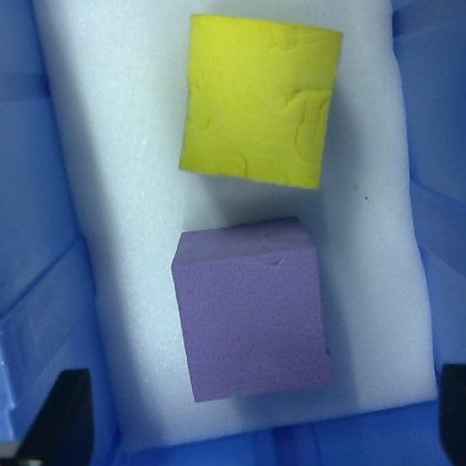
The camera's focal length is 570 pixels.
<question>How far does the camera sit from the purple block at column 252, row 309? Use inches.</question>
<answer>roughly 9.3 inches</answer>
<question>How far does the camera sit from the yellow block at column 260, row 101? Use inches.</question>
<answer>roughly 8.8 inches</answer>
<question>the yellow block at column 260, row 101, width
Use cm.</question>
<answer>roughly 5.6 centimetres</answer>
